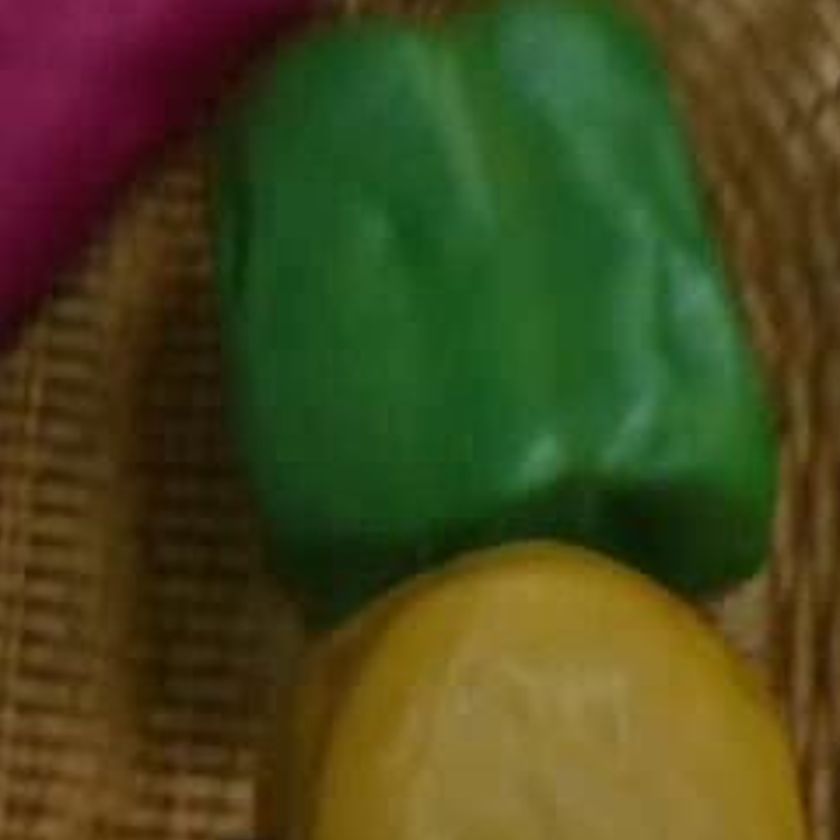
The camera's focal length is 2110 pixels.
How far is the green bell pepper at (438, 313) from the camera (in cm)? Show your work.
Physical span ≈ 6.0 cm
Edge pixels: (221, 341), (724, 278)
Apparent span = √((724 − 221)² + (341 − 278)²) = 507 px
Distance from the camera = focal length × physical span / apparent span = 2110 × 6.0 / 507 = 25.0 cm
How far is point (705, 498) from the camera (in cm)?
24.6
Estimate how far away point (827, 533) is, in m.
0.294
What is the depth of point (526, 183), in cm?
25.2
